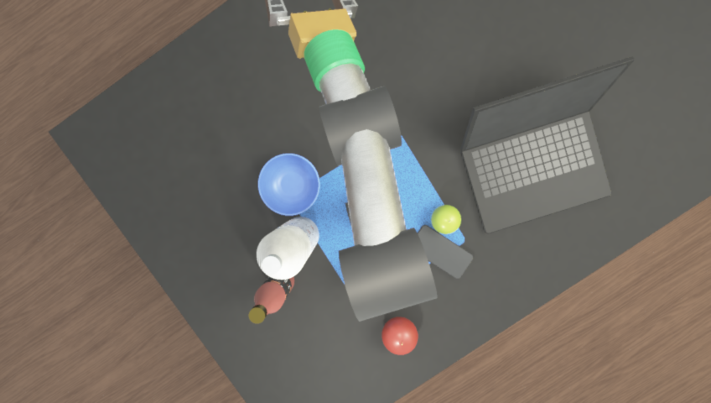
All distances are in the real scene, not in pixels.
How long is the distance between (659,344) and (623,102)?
3.894 ft

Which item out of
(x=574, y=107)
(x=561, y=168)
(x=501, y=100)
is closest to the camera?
(x=501, y=100)

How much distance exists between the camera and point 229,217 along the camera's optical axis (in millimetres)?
932

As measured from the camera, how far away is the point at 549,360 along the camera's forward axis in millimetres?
1564

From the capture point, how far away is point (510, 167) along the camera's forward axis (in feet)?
2.965

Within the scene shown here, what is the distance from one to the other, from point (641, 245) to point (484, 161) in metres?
1.066

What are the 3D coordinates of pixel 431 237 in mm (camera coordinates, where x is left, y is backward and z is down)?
(-179, -921, 84)

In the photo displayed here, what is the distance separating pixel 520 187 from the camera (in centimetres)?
90.7

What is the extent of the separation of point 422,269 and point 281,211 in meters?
0.573

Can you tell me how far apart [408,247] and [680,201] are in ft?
2.944

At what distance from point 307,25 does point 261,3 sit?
0.497 metres

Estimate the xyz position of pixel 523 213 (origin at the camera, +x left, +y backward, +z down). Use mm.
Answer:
(-392, -911, 28)

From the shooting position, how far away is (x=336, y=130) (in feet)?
1.436

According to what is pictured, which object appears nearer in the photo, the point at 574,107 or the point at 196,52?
the point at 574,107

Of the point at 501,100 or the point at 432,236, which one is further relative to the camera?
the point at 432,236

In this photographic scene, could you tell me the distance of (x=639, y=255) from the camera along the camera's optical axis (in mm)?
1530

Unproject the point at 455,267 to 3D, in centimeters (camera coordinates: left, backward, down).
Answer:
(-23.7, -92.5, 15.6)

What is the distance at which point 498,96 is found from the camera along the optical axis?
2.967 ft

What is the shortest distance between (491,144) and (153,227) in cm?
82.2

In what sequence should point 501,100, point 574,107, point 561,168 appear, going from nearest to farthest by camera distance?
point 501,100
point 574,107
point 561,168

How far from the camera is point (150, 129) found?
36.18 inches

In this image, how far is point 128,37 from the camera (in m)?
1.493

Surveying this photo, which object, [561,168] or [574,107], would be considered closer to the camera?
[574,107]
